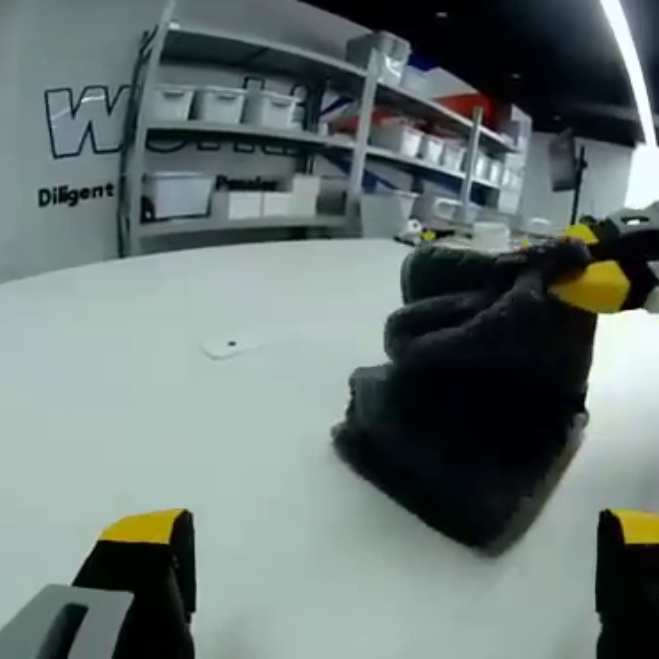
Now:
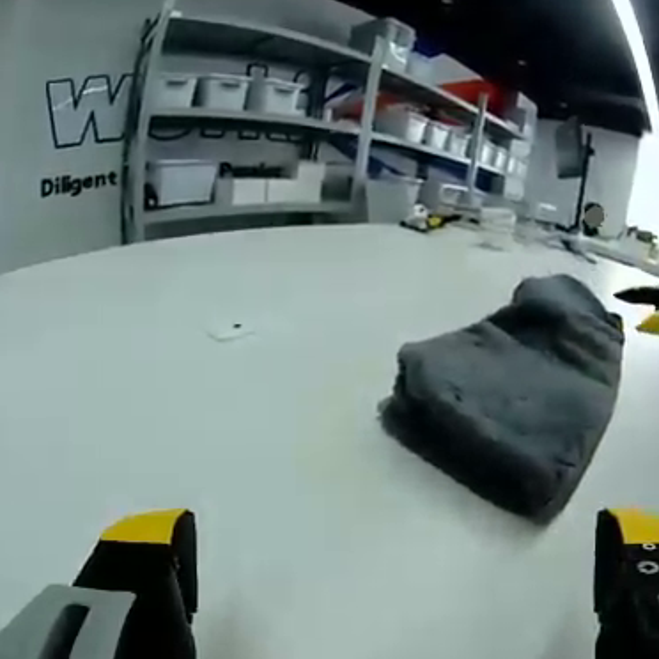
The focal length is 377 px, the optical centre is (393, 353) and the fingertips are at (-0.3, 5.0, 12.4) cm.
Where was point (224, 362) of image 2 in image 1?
[215, 379]
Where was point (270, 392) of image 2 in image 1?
[261, 410]
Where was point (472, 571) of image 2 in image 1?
[434, 598]
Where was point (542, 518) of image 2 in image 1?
[496, 550]
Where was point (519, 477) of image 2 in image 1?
[472, 510]
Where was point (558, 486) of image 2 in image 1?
[512, 518]
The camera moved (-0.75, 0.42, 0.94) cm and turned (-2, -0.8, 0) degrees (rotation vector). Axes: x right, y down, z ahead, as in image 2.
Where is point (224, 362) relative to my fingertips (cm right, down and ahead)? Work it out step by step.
Same point in image 1: (215, 379)
Lens distortion: too large to triangulate
Depth ≈ 30.8 cm
Right of the camera ≈ -14.9 cm
Down from the camera ≈ 0.8 cm
Offset = (right, down, depth) - fingertips = (-14.9, 0.8, 30.8) - (-0.3, 5.0, 12.4) = (-14.6, -4.2, 18.4) cm
Is that point where the fingertips would close? no
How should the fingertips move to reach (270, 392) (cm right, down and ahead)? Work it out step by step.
Same point in image 1: (261, 410)
Lens distortion: small
Without the rotation = (261, 410) rotated by (2, 0.8, 0) degrees = (267, 396)
Shift in y = 396 - 392 = 4 px, too small to triangulate
Depth ≈ 27.9 cm
Right of the camera ≈ -9.5 cm
Down from the camera ≈ 3.0 cm
Offset = (right, down, depth) - fingertips = (-9.5, 3.0, 27.9) - (-0.3, 5.0, 12.4) = (-9.2, -2.0, 15.5) cm
Is that point where the fingertips would close? no
